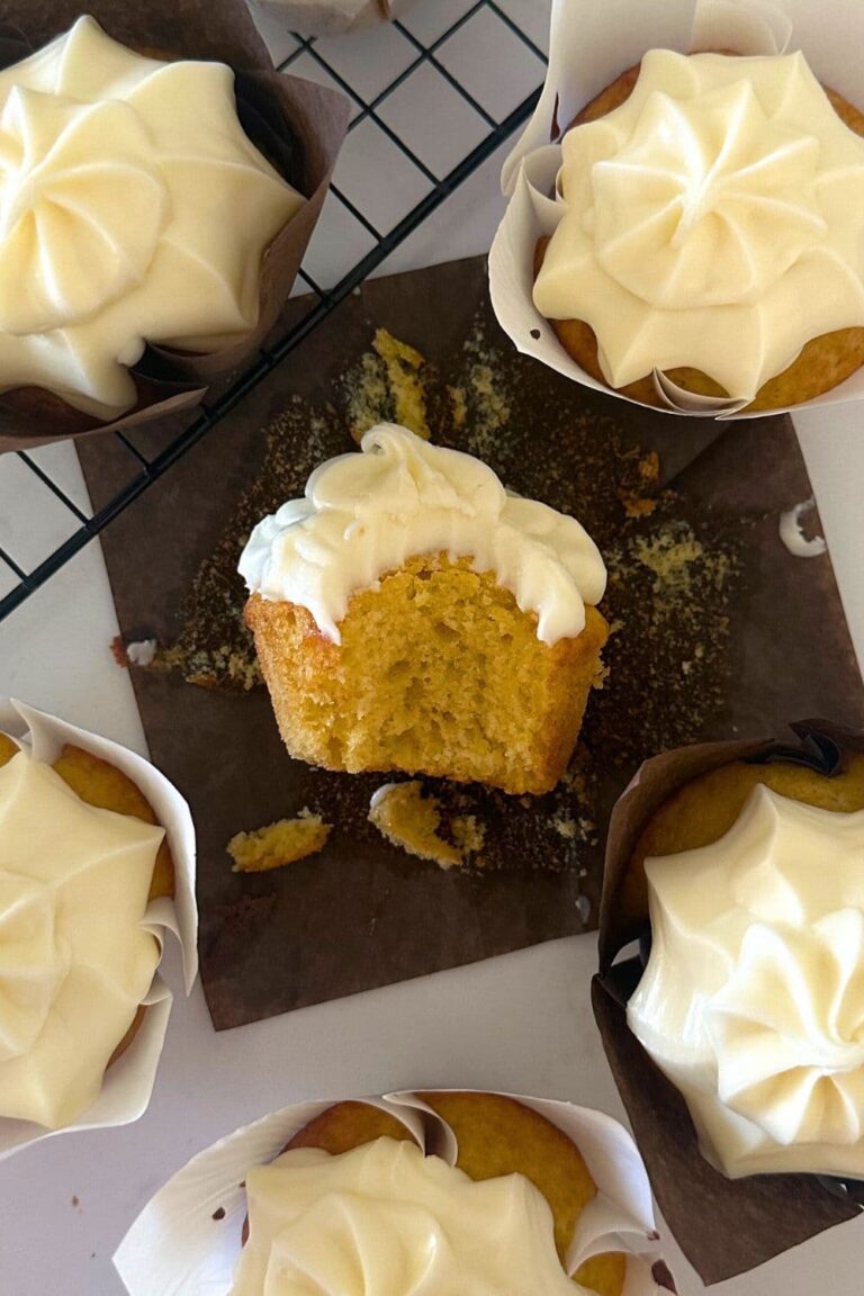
<question>Hey, how wide's the cupcake at [426, 619] in centimeters?</question>
<answer>6.8 cm</answer>
<question>Ignore everything else; how wide is the scattered crumb at [422, 825] in centimeters?</question>
<answer>1.2 cm</answer>
<question>What does the scattered crumb at [422, 825] measure lengthwise in centimeters?</question>
<answer>2.4 cm</answer>
